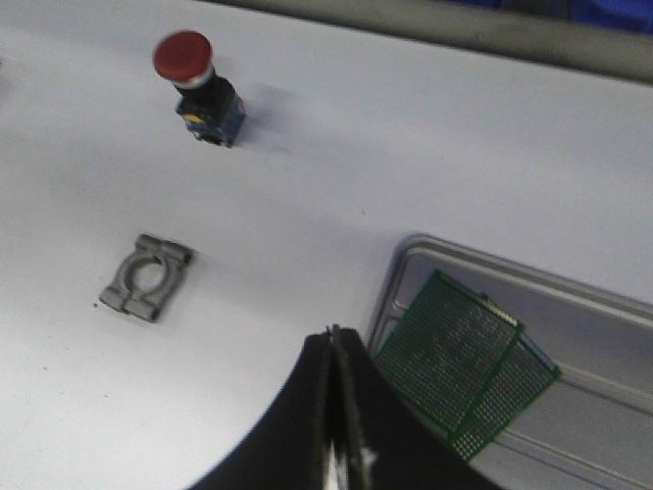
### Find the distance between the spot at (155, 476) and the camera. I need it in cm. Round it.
Roughly 29 cm from the viewpoint.

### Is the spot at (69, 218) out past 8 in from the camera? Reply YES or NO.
YES

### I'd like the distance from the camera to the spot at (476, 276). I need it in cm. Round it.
Depth: 31 cm.

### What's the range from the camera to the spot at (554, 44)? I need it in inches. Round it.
About 14 in.

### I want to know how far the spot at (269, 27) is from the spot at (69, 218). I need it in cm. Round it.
Roughly 22 cm in a straight line.

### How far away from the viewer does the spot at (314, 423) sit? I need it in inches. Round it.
I'd say 3 in.

